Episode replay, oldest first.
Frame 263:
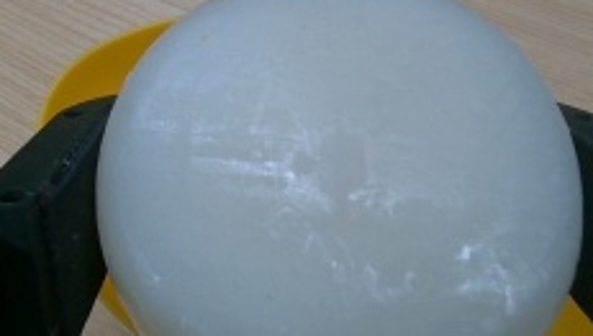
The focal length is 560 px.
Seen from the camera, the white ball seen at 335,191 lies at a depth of 0.07 m.
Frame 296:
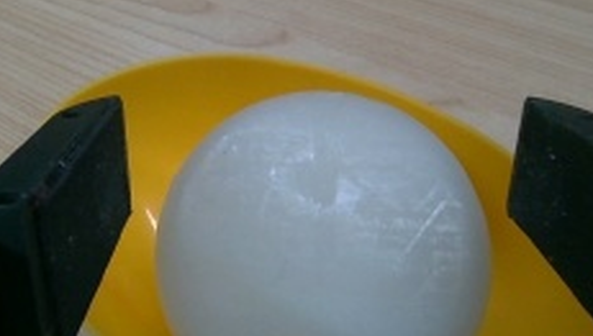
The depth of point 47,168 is 0.07 m.
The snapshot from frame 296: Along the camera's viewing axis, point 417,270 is 0.10 m out.
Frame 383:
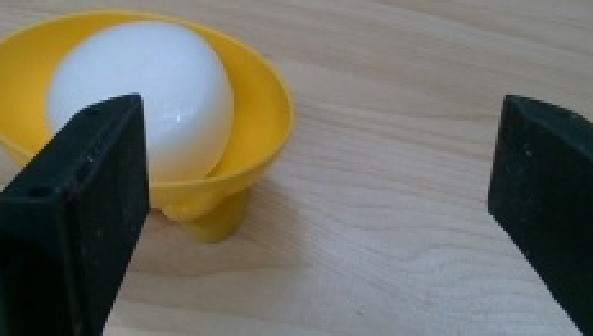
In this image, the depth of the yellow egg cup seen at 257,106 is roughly 0.21 m.
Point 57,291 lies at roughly 0.07 m from the camera.
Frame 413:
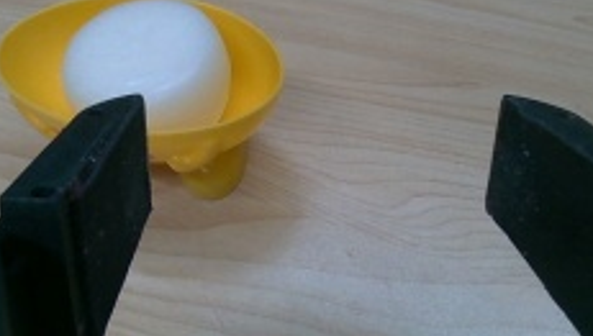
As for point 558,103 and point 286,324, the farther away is point 558,103.
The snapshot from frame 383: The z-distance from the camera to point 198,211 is 0.19 m.
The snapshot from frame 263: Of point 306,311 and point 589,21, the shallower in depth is point 306,311.
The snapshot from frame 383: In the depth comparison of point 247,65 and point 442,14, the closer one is point 247,65.
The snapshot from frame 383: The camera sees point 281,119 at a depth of 0.20 m.
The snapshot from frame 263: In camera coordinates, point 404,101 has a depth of 0.07 m.
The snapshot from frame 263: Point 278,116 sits 0.07 m from the camera.
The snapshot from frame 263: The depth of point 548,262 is 0.07 m.
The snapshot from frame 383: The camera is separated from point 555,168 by 0.09 m.
